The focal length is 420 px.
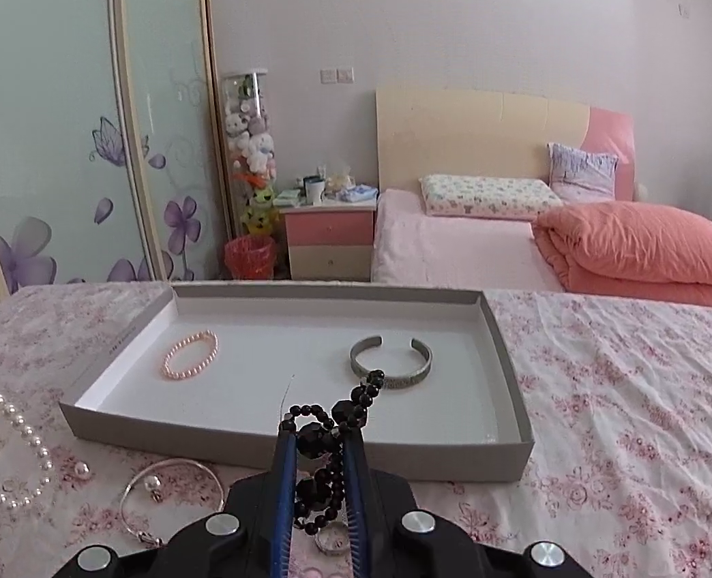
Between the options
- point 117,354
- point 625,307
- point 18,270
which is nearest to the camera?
point 117,354

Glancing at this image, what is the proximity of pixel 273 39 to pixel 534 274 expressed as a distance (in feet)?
5.872

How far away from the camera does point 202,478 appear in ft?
0.767

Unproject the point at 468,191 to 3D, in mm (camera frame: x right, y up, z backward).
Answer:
(507, 446, -1824)

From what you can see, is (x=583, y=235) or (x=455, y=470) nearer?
(x=455, y=470)

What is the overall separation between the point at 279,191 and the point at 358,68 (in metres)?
0.819

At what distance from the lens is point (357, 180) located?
2.274 meters

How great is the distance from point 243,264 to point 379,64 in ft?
4.187

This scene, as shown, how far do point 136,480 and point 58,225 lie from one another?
1180 mm

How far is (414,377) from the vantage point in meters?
0.316

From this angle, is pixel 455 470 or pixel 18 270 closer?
pixel 455 470

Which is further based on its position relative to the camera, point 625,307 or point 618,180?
point 618,180

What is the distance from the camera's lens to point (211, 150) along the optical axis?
2.125m

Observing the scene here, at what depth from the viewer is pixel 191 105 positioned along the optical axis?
1.860 meters

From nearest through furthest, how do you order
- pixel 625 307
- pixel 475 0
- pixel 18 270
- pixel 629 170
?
pixel 625 307 → pixel 18 270 → pixel 475 0 → pixel 629 170

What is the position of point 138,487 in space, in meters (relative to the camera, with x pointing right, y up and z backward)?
(-0.139, -0.125, -0.221)

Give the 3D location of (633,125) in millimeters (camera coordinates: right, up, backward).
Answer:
(1638, 1005, -1943)

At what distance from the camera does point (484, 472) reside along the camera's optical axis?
0.729 ft

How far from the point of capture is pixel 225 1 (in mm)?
1882

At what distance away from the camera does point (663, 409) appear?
269mm

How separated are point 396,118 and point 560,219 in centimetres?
112.7

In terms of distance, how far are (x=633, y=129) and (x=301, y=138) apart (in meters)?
1.908

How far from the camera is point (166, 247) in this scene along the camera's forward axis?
1702 mm
